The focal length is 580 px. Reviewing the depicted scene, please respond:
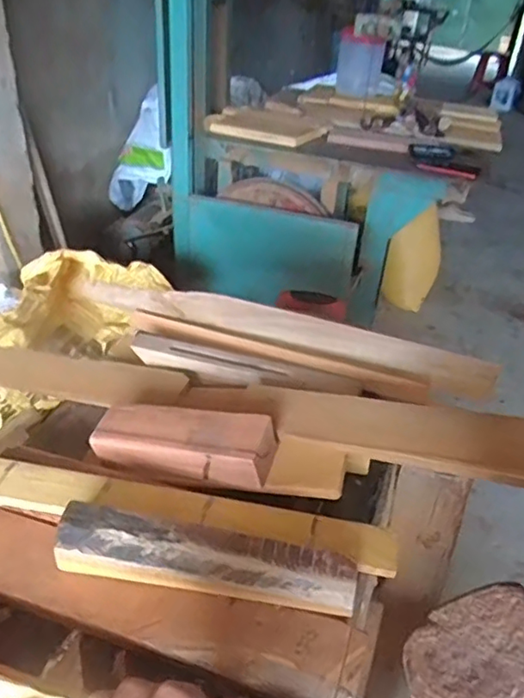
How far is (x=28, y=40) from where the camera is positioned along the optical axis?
2.122 meters

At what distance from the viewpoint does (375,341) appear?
2.465ft

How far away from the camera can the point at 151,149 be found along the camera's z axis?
97.50 inches

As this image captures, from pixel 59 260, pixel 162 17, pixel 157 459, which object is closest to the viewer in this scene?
pixel 157 459

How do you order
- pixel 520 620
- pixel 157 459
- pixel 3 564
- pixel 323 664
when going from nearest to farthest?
pixel 520 620
pixel 323 664
pixel 3 564
pixel 157 459

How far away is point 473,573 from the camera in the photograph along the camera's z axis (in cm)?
128.9

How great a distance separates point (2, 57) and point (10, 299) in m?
0.610

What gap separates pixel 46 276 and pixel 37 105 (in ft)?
3.470

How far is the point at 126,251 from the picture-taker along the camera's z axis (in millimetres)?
2196

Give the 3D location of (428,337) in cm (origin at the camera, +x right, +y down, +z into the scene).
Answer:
(68.9, -4.5, 240.0)

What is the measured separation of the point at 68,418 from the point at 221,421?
232 millimetres

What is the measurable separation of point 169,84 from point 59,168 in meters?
0.766

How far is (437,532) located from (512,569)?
728 mm

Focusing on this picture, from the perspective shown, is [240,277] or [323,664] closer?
[323,664]

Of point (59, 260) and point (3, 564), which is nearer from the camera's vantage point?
point (3, 564)

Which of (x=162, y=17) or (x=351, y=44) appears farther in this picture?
(x=351, y=44)

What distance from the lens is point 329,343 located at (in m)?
0.755

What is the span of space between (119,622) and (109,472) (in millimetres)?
164

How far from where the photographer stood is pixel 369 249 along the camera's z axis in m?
2.079

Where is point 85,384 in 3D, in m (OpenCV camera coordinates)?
(-0.212, 0.044, 0.708)

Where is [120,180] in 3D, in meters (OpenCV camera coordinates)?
(-0.583, -0.692, 2.477)

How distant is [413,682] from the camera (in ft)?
0.609

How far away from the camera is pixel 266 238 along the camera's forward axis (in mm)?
1820
